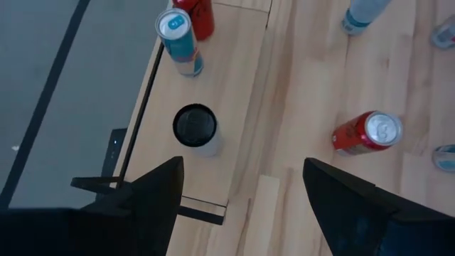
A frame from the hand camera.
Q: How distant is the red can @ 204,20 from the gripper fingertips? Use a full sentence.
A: Right now, the red can @ 204,20 is 386 millimetres from the gripper tips.
